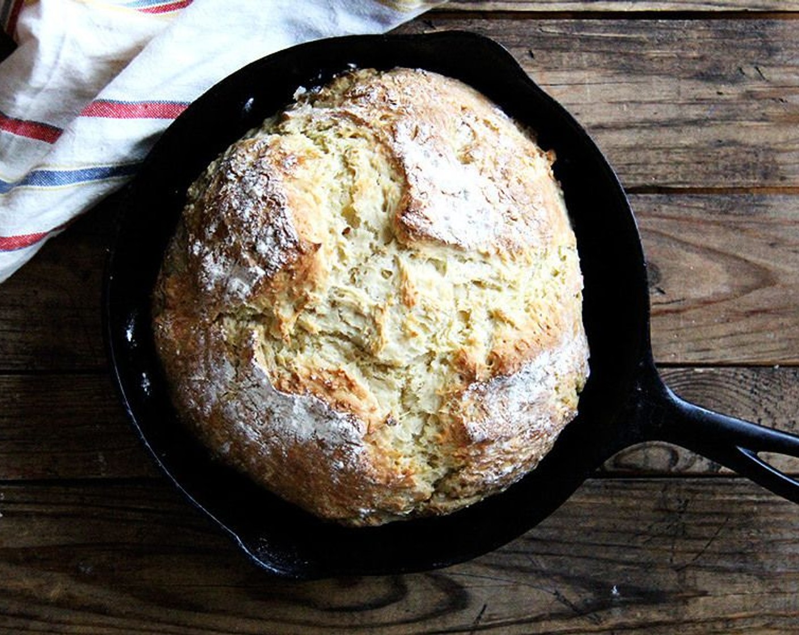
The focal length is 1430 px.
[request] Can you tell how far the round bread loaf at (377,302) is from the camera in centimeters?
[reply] 67.5 cm
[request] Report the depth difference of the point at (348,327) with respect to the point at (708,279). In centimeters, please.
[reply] -12.9 cm
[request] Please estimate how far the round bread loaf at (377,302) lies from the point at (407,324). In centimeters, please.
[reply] 1.8 cm
